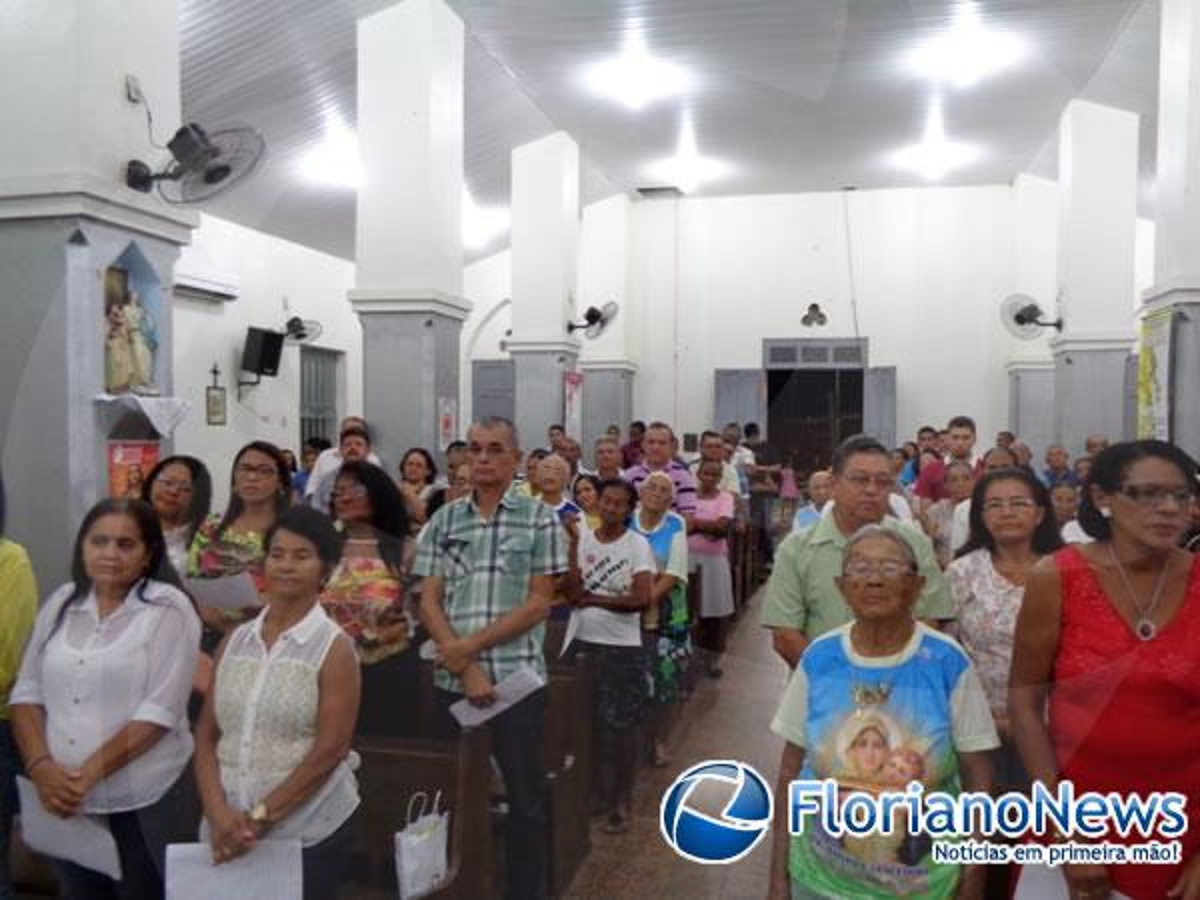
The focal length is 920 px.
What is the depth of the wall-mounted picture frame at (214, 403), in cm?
418.6
